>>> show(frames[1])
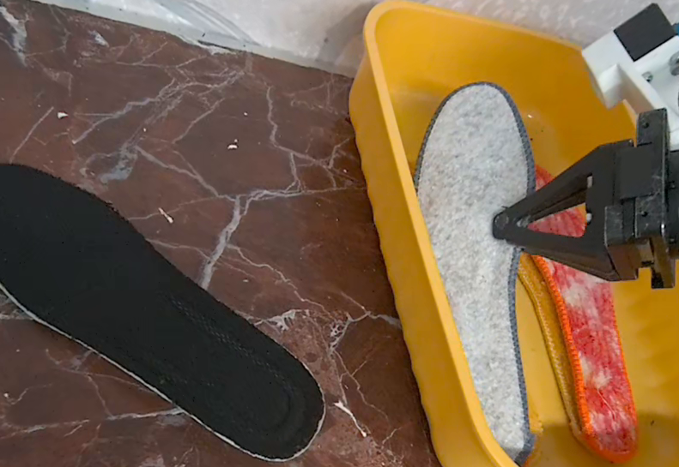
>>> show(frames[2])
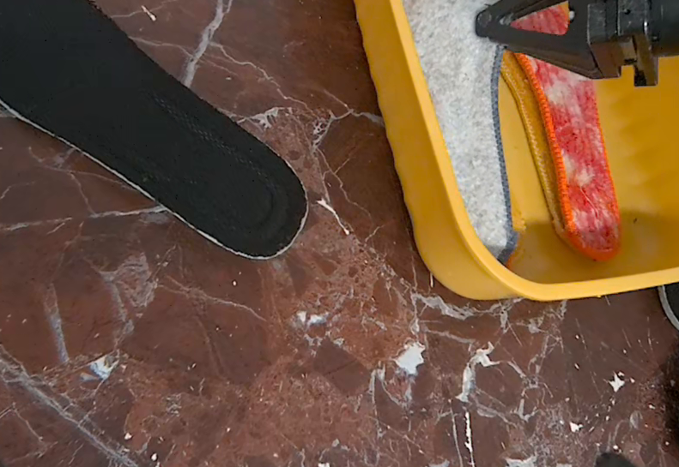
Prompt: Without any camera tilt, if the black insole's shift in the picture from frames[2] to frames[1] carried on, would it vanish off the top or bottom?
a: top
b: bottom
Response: b

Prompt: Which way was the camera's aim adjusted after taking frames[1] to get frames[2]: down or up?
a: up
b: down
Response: b

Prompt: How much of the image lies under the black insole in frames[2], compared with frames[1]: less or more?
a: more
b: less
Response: a

